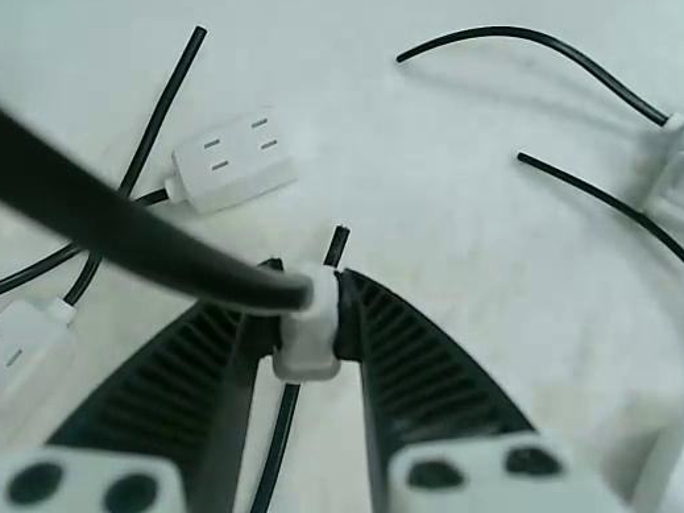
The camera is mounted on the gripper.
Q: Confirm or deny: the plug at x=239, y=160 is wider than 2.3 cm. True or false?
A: True.
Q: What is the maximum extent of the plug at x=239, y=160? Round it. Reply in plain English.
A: I'd say 5 cm.
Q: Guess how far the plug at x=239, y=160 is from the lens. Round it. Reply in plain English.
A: Estimated at 25 cm.
